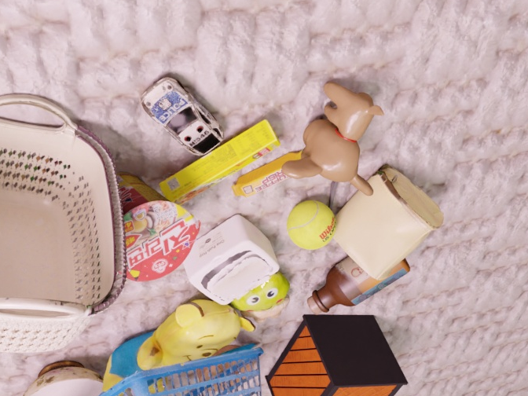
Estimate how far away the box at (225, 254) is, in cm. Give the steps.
Endpoints: (192, 285), (266, 236)
True size ≈ 11.9 cm
Size in pixels = √((266 − 192)² + (285 − 236)²) = 89 px
Focal length ≈ 720 px
Depth = focal length × true size / size in pixels = 720 × 11.9 / 89 = 96.3 cm
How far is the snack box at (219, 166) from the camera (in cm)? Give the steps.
Endpoints: (164, 196), (274, 130)
True size ≈ 15.1 cm
Size in pixels = √((274 − 164)² + (196 − 130)²) = 128 px
Depth = focal length × true size / size in pixels = 720 × 15.1 / 128 = 84.9 cm
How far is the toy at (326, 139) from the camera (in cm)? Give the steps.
Endpoints: (330, 82), (308, 177)
True size ≈ 11.4 cm
Size in pixels = √((330 − 308)² + (177 − 82)²) = 98 px
Depth = focal length × true size / size in pixels = 720 × 11.4 / 98 = 83.8 cm
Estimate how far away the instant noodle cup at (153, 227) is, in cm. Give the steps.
Endpoints: (134, 176), (134, 281)
True size ≈ 11.9 cm
Size in pixels = 281 − 176 = 105 px
Depth = focal length × true size / size in pixels = 720 × 11.9 / 105 = 81.6 cm
